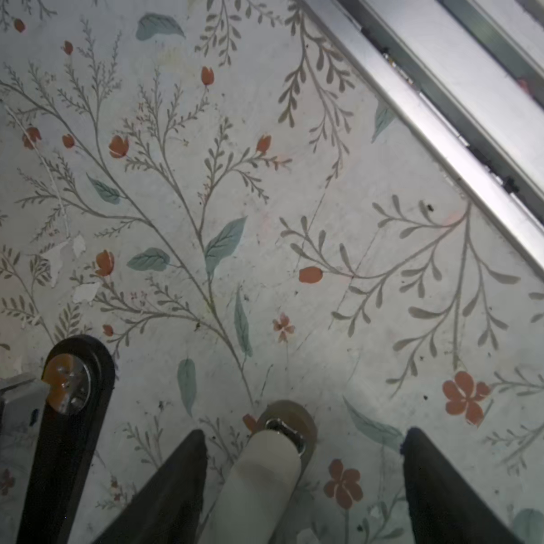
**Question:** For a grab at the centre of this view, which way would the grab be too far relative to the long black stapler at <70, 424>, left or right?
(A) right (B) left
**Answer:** (A)

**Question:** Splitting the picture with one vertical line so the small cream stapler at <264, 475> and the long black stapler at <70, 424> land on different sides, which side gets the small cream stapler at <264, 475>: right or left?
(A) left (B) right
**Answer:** (B)

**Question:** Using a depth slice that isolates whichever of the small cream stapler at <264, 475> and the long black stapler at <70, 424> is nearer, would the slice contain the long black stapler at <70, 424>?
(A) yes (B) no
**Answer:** (B)

